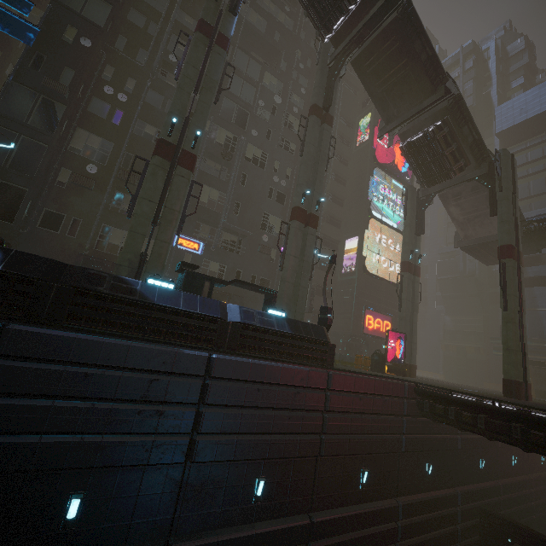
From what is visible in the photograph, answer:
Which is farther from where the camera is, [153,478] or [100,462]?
[153,478]

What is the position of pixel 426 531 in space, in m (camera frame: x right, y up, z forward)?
(8.49, -14.31, 15.13)

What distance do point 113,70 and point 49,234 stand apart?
13.3 metres

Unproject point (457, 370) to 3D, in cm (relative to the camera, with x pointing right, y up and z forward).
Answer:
(3129, -1655, 4625)

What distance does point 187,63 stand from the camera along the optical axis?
16.0 metres

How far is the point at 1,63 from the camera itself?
955 inches

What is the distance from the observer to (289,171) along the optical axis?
92.5 feet

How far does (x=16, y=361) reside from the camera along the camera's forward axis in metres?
7.56

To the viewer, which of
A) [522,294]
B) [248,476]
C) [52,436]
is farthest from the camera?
[522,294]

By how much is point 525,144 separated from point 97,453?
193 ft

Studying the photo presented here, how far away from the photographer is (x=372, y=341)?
2989 cm

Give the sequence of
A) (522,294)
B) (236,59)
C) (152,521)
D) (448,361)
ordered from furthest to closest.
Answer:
1. (448,361)
2. (236,59)
3. (522,294)
4. (152,521)

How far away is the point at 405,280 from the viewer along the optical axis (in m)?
24.7

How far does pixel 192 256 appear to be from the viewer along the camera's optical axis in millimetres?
21672

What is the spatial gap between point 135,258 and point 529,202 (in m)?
50.6

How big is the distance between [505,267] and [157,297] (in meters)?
22.0

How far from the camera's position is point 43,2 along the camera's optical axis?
26359 millimetres

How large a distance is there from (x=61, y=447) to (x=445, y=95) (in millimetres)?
29669

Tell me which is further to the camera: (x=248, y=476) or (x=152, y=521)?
(x=248, y=476)

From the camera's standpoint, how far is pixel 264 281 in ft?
82.0

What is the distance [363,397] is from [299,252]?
31.0ft

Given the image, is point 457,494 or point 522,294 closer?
point 457,494

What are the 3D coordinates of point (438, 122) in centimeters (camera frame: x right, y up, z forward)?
(1293, 1173, 2127)
